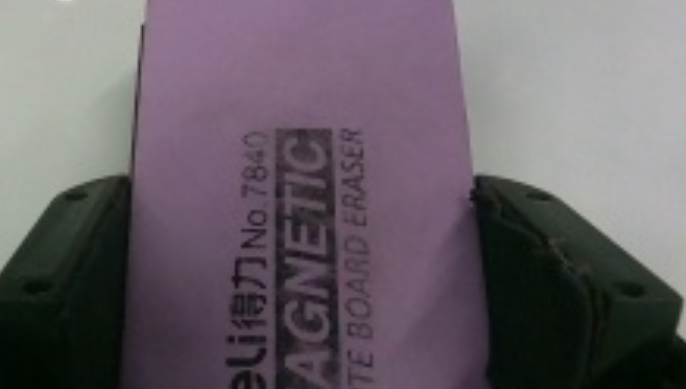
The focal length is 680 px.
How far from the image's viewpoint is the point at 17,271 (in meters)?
0.068

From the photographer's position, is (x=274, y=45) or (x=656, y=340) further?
(x=274, y=45)

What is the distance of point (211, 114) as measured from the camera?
0.094m

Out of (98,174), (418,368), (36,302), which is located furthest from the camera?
(98,174)

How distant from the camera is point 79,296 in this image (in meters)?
0.068

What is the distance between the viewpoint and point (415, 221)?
9.1cm

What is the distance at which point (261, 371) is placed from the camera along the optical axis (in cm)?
8.1

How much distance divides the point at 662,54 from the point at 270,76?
0.087 m

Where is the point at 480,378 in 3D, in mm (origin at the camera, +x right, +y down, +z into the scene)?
(16, 22, 85)

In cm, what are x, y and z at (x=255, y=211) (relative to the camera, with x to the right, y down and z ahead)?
(-1.2, 0.2, 8.9)

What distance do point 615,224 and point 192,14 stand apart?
8.4 centimetres

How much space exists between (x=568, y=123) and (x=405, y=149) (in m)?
0.056

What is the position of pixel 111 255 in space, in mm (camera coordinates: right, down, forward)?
(-28, 7, 79)

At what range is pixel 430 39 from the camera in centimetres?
10.2

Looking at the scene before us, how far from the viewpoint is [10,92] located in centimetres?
14.0

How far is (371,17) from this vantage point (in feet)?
0.336

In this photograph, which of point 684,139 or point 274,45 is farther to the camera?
point 684,139

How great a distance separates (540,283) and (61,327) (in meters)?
0.051

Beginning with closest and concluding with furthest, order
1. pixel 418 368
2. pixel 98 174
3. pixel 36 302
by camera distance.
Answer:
pixel 36 302 → pixel 418 368 → pixel 98 174

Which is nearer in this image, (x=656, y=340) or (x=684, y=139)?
(x=656, y=340)

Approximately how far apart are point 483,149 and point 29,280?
93 mm

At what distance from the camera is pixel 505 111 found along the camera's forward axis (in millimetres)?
139

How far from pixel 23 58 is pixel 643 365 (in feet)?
0.434
